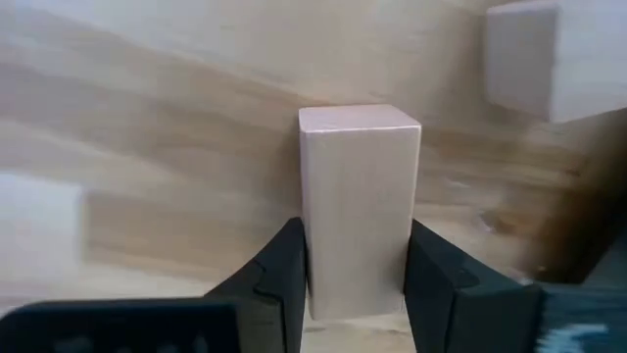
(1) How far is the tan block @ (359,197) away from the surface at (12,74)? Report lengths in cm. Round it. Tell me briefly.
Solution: Roughly 11 cm.
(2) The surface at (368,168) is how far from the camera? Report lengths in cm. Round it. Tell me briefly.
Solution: 8 cm from the camera.
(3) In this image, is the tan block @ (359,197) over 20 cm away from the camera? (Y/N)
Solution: N
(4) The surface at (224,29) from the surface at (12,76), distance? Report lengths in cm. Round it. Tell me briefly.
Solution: It's about 7 cm.
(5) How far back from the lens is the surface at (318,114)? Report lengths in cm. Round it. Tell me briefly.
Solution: Roughly 10 cm.
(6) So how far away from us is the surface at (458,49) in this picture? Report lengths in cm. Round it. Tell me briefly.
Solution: It's roughly 10 cm from the lens.
